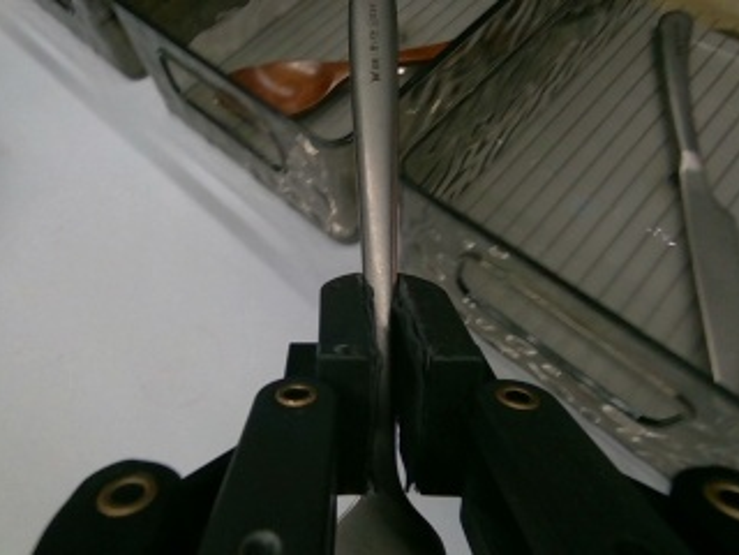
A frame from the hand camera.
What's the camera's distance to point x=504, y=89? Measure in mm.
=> Roughly 215 mm from the viewpoint.
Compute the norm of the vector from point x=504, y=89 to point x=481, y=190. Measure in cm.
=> roughly 5.5 cm
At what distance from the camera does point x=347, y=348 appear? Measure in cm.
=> The camera is 7.5 cm from point x=347, y=348.
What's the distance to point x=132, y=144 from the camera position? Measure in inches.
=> It's roughly 10.9 in from the lens.
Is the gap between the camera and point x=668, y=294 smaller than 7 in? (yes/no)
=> no
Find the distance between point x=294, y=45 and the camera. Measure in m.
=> The depth is 0.306 m.
